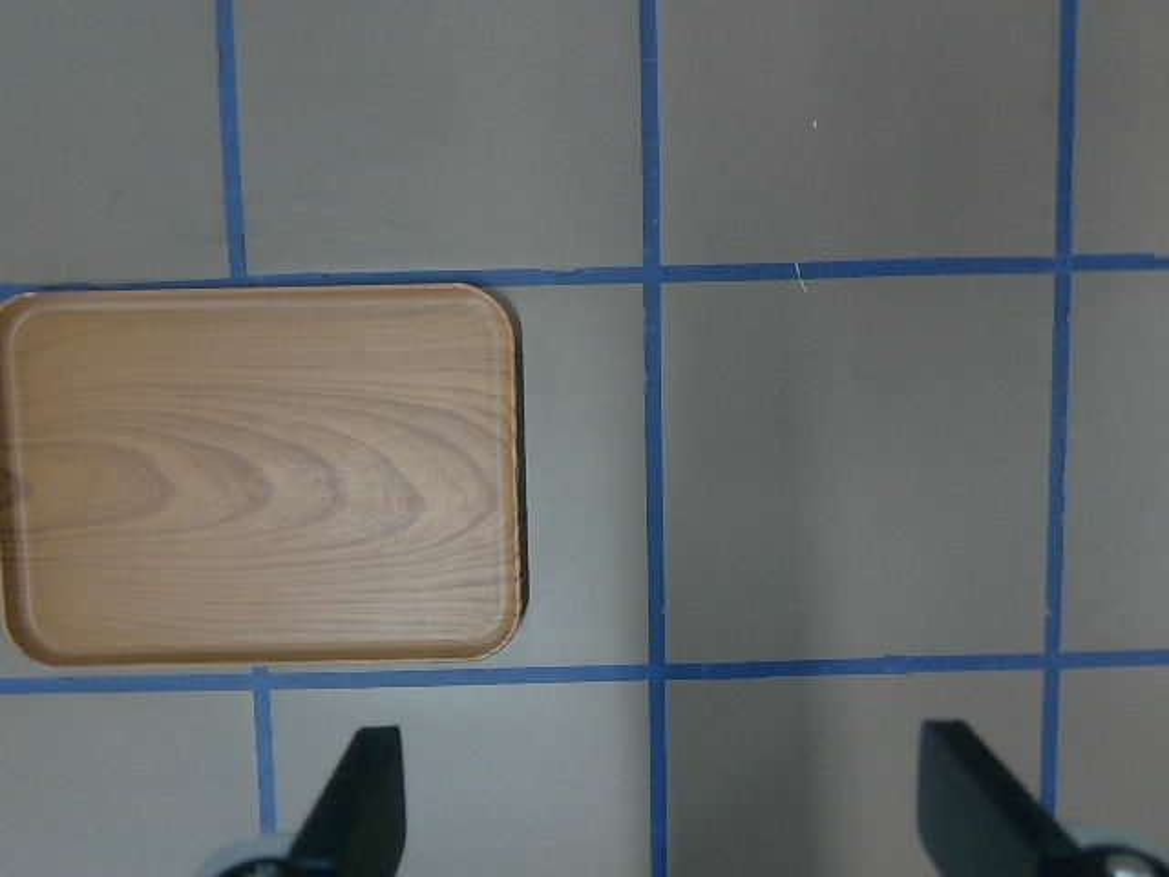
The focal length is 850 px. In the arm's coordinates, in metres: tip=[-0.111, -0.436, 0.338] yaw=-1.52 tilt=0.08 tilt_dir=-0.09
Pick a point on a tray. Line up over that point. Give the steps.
Tray: pixel (256, 474)
Where the gripper would land: (609, 515)
Offset right in the picture: about -0.210 m
Offset up in the picture: about 0.031 m
Picture right, in the arm's axes = (cos(yaw), sin(yaw)) = (cos(-1.52), sin(-1.52)) = (0.051, -0.999)
Picture up, in the arm's axes = (-sin(yaw), cos(yaw)) = (0.999, 0.051)
Move = offset right * picture right + offset up * picture up = -0.210 * (0.051, -0.999) + 0.031 * (0.999, 0.051) = (0.020, 0.211) m
Target = tip + move = (-0.111, -0.436) + (0.020, 0.211) = (-0.091, -0.225) m
Length of the move = sqrt(0.020^2 + 0.211^2) = 0.212 m
Lined up to begin with (within 0.02 m)? 0.212 >= 0.02, so no
